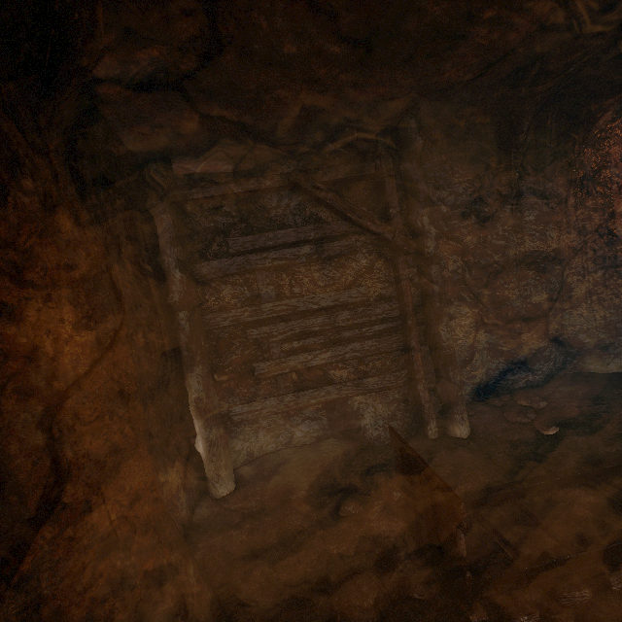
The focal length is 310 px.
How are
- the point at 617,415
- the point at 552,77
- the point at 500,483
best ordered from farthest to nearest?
the point at 617,415 > the point at 552,77 > the point at 500,483

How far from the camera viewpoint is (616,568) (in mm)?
2084

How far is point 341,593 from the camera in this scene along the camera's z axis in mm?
2178

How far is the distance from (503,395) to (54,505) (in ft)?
19.7

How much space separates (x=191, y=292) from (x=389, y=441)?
3.45m

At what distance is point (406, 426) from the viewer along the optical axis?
4637 mm

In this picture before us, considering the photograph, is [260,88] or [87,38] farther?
[260,88]

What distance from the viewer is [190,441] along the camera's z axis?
4.29m

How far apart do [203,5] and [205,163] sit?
2.36 m

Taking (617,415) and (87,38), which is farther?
(617,415)

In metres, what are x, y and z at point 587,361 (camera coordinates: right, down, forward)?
(5.20, 0.94, 5.85)

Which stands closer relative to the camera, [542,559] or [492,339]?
[542,559]

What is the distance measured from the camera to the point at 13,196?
1482 millimetres

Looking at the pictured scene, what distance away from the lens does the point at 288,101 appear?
3.39 meters

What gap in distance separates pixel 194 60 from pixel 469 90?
11.1 feet

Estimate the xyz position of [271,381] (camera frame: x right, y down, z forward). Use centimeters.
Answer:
(-63, 113, 500)

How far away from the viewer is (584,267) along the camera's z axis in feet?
18.3

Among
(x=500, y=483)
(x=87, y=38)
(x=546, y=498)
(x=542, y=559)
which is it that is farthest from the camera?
(x=500, y=483)

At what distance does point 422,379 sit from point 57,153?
4537 millimetres

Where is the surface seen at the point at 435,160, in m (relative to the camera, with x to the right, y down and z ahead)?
(1.98, -2.38, 4.94)

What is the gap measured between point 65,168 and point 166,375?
241 cm

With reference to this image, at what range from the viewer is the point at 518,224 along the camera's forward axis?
511 cm

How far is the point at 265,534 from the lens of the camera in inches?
123
